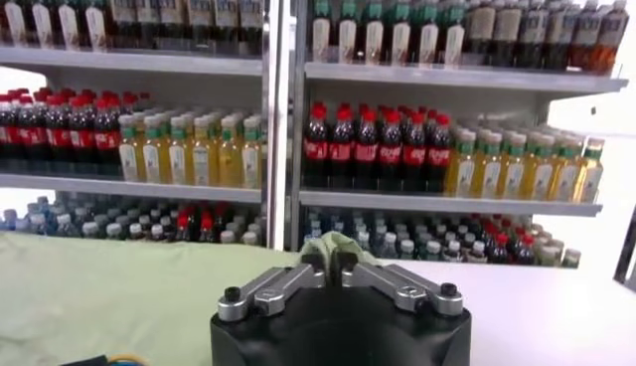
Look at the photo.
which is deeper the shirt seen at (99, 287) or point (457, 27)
point (457, 27)
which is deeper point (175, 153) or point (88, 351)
point (175, 153)
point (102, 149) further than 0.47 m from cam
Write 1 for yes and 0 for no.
1
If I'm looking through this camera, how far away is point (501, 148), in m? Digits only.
0.945
